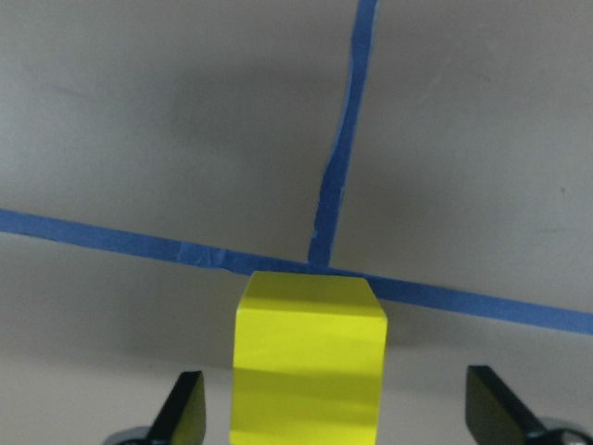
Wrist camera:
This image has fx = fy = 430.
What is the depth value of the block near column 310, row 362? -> ~14.6 cm.
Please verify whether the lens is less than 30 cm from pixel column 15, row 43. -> Yes.
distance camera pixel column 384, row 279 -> ~19.2 cm.
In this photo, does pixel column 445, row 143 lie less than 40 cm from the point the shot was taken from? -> Yes.
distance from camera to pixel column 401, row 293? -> ~19.3 cm.
